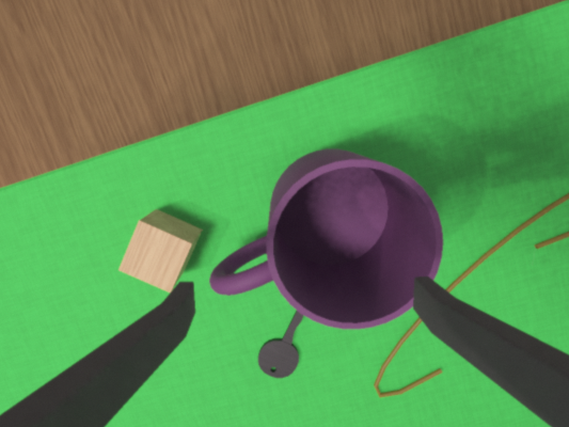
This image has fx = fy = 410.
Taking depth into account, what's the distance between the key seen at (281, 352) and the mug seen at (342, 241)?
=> Best guess: 85 mm.
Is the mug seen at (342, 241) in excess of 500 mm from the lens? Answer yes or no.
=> no
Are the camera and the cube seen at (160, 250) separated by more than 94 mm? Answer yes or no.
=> yes
